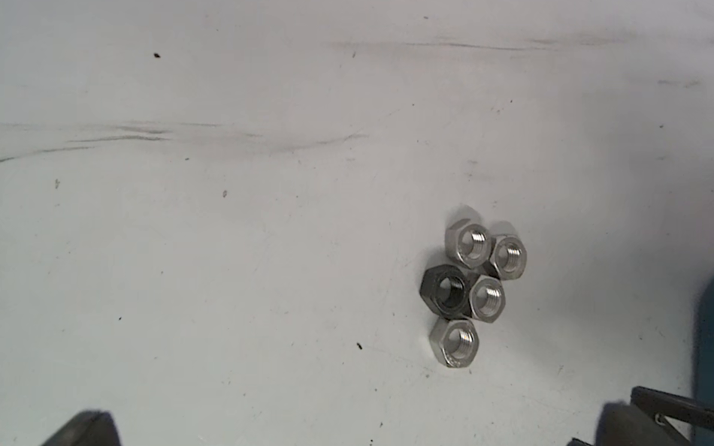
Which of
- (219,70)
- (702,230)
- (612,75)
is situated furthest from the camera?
(702,230)

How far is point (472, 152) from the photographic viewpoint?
0.303 m

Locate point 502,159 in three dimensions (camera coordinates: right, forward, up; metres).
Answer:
(0.089, 0.312, 0.039)

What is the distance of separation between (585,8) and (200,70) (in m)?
0.264

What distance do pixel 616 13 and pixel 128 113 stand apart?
0.329m

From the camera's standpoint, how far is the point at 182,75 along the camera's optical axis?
0.233 metres

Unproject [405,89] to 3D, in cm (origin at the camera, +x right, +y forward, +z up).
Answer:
(2.8, 28.3, 7.3)

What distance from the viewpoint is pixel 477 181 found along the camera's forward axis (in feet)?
1.000

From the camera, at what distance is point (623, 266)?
35.4 cm

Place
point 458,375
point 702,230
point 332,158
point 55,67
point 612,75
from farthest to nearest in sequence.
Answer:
point 702,230 → point 612,75 → point 458,375 → point 332,158 → point 55,67

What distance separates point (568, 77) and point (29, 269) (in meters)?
0.322

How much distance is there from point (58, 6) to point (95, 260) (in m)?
0.108

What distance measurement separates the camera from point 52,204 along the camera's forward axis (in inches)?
8.45

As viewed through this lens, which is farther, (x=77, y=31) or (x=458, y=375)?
(x=458, y=375)

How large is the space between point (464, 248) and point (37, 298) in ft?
0.702

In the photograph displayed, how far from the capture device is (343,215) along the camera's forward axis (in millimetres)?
270

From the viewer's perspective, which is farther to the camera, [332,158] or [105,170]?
[332,158]

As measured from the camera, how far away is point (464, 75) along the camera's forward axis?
29.9 cm

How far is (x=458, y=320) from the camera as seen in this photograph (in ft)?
0.947

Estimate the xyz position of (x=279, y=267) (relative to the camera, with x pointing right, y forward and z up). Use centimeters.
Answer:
(-3.9, 25.7, -1.9)

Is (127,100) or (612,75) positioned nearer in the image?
(127,100)

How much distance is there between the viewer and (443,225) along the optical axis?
29.6 centimetres

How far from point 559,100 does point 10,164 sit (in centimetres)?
31.0
